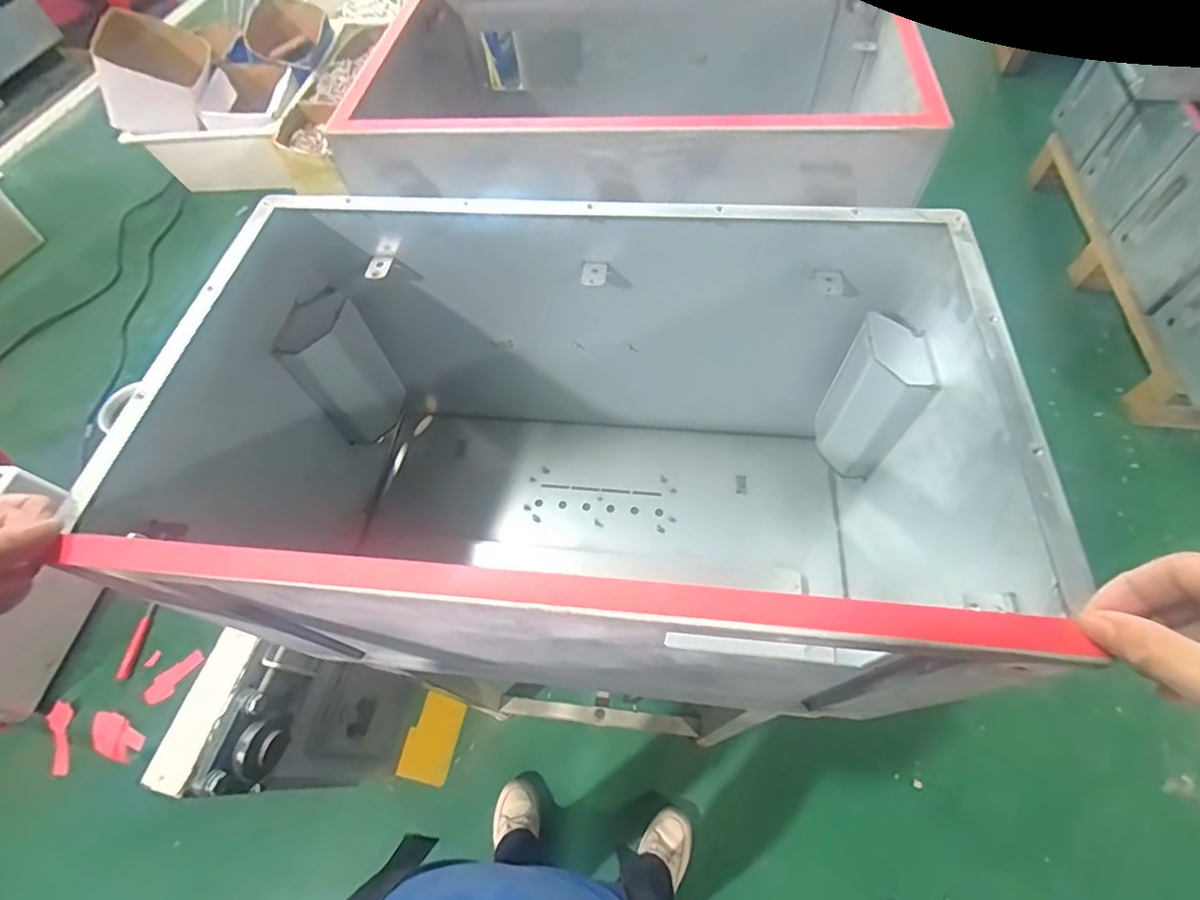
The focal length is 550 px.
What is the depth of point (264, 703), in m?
0.645
